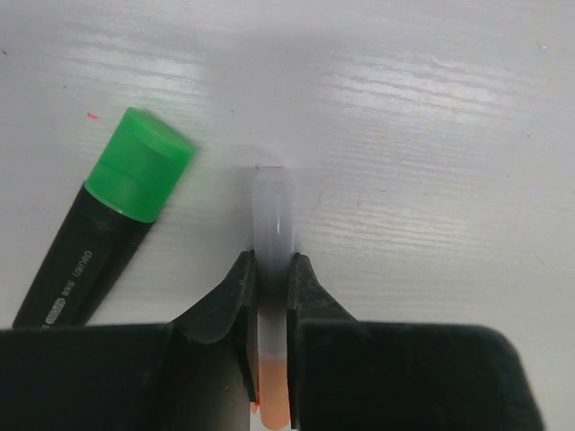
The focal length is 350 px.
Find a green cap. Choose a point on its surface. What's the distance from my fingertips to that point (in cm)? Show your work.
Where the fingertips would meet: pixel (276, 258), depth ≈ 14.9 cm
Green cap: pixel (145, 159), depth ≈ 11.6 cm
Forward = object depth - fingertip depth = 11.6 - 14.9 = -3.3 cm
Right of the fingertips ≈ -4.2 cm
Down from the fingertips ≈ -3.7 cm
Distance = sqrt(forward^2 + right^2 + down^2) = sqrt((-3.3)^2 + (-4.2)^2 + (-3.7)^2) = 6.5 cm
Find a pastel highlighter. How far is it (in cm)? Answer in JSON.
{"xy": [272, 199], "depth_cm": 13.9}
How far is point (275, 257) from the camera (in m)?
0.143
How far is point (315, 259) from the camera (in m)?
0.152
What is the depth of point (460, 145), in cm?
14.1
